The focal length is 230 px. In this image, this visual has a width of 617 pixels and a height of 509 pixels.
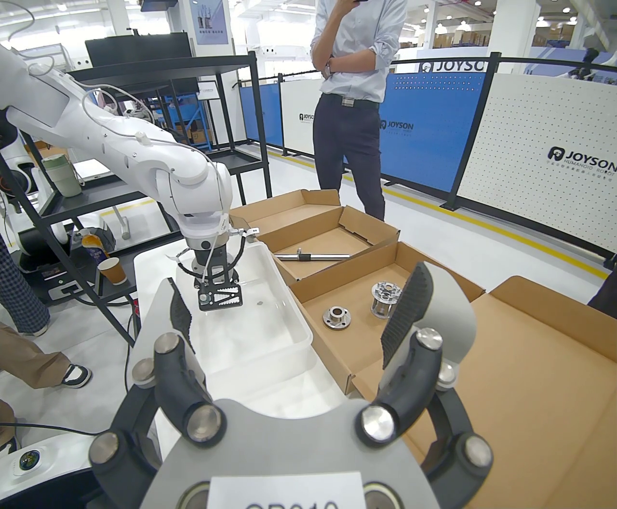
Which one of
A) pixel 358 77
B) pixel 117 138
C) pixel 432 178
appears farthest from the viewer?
pixel 432 178

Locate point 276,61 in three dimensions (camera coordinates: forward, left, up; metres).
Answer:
(4.088, 0.480, 3.511)

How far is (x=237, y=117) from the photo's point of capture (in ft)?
12.83

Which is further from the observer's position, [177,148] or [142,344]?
[177,148]

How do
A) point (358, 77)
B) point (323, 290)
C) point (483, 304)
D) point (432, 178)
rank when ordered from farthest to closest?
point (432, 178) > point (358, 77) > point (323, 290) > point (483, 304)

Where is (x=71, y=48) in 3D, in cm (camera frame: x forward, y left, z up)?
(273.5, 315.1, 279.7)

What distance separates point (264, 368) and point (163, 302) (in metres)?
0.28

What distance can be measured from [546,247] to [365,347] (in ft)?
6.46

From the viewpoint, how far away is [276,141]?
3.75m

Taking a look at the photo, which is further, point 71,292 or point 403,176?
point 403,176

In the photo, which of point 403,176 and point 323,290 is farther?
point 403,176

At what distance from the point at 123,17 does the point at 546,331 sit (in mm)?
4956

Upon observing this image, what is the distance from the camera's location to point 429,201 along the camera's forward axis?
2188 mm

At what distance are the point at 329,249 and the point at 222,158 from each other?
0.71 metres

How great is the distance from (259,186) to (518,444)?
263.6cm

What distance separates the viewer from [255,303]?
0.50 metres

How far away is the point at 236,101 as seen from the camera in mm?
3753

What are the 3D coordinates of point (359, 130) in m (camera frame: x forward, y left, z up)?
(1.092, -0.273, 0.583)

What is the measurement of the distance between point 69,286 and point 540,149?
3.06 m

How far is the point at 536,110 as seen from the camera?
1.33 meters

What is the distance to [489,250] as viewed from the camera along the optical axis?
154.0 centimetres

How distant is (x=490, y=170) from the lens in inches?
65.79

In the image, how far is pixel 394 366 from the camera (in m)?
0.08
